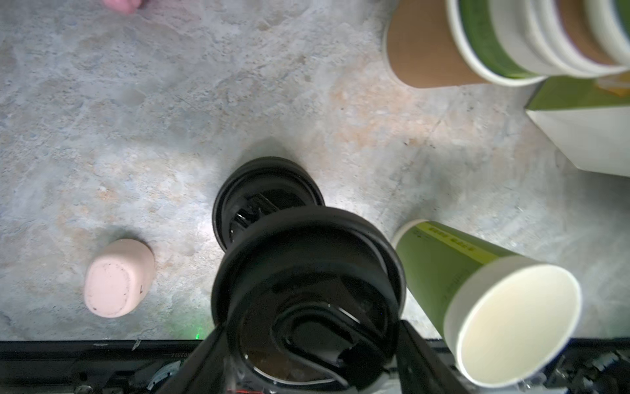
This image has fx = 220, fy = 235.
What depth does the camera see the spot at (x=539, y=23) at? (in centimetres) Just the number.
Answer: 7.7
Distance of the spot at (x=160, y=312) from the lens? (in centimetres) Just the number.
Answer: 21.4
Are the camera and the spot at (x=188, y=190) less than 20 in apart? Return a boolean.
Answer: true
